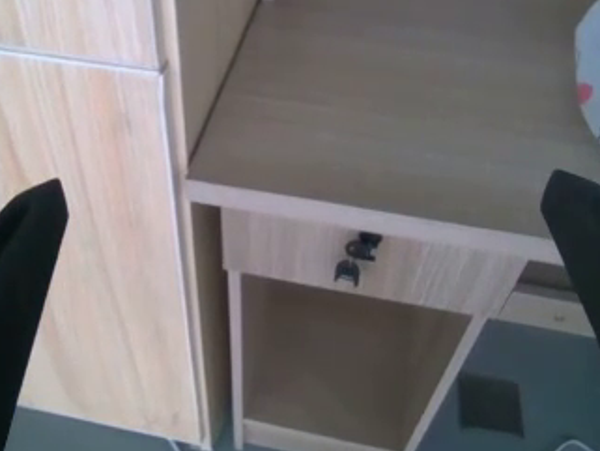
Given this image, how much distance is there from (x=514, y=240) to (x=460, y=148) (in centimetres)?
10.5

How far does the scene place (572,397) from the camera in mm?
1136

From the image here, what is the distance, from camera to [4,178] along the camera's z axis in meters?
0.560

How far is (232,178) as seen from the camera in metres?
0.534

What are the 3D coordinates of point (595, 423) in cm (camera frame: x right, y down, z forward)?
(51.0, 34.4, 111.1)

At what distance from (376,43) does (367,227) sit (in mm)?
245

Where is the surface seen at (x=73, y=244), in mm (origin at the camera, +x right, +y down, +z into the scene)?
(-234, 20, 615)

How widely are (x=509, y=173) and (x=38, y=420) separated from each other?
0.864 meters

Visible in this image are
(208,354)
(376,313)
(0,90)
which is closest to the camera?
(0,90)

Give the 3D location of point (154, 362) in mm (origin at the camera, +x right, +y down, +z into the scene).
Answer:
(-187, 175, 772)

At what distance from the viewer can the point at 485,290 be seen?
1.971 feet

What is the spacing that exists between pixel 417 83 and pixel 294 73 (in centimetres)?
12.6

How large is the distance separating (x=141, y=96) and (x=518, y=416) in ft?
3.032

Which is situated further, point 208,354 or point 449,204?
point 208,354

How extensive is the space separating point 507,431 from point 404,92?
2.364 ft

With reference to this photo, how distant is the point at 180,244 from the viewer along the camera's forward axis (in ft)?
1.946

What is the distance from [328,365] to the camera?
3.314ft

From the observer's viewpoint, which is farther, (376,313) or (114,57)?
(376,313)

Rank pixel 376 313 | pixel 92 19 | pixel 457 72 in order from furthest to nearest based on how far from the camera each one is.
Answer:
pixel 376 313
pixel 457 72
pixel 92 19

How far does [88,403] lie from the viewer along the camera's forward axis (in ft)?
2.959

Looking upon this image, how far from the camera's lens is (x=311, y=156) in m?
0.561

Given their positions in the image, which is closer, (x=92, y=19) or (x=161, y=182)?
(x=92, y=19)

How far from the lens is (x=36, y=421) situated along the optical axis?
1011 millimetres
